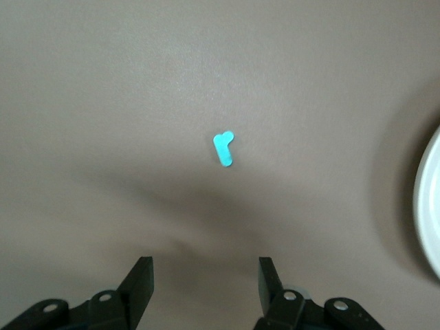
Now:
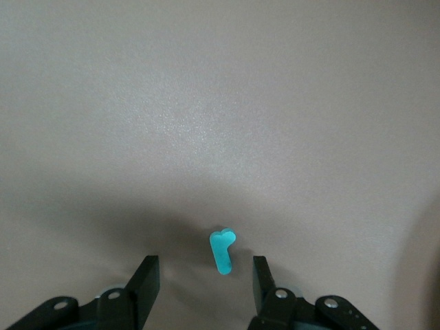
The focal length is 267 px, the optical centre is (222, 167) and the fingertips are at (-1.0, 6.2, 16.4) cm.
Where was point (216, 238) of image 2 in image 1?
[218, 137]
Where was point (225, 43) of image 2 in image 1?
out of view
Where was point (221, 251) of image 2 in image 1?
[222, 147]
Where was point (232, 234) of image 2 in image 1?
[230, 134]
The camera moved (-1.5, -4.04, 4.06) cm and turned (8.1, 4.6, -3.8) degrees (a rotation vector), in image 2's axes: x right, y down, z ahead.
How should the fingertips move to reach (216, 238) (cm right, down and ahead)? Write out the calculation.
Same point in image 1: (218, 137)
Lens distortion: small
Corrected for the turn = (218, 137) rotated by (-8.1, -4.6, 3.8) degrees = (197, 174)
Shift in y = 174 - 238 = -64 px
Pixels from centre = 174 - 167 = 7 px
Depth = (focal length * move down - pixels from centre * move ahead) / shift = (267 * (-4.04) - 7 * 4.06) / (-64) = (-1078.68 - 28.42) / (-64) = -1107.1 / (-64) = 17.3 cm
Right of the camera = (x - centre x) * depth / focal length = (216 - 222) * 17.3 / 267 = -0.4 cm
Down from the camera = (y - centre y) * depth / focal length = (238 - 167) * 17.3 / 267 = 4.6 cm
From the fingertips = (right, down, depth) - fingertips = (-0.4, 4.6, 17.3) - (-1.0, 6.2, 16.4) = (0.6, -1.6, 0.9) cm
Between the fingers? maybe
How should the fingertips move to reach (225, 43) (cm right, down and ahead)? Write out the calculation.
Same point in image 1: out of view, so can't triangulate
Depth by eye ≈ 17.3 cm
Right of the camera = (x - centre x) * depth / focal length = (225 - 222) * 17.3 / 267 = 0.2 cm
Down from the camera = (y - centre y) * depth / focal length = (43 - 167) * 17.3 / 267 = -8.0 cm
From the fingertips = (right, down, depth) - fingertips = (0.2, -8.0, 17.3) - (-1.0, 6.2, 16.4) = (1.2, -14.2, 0.9) cm
Between the fingers? no
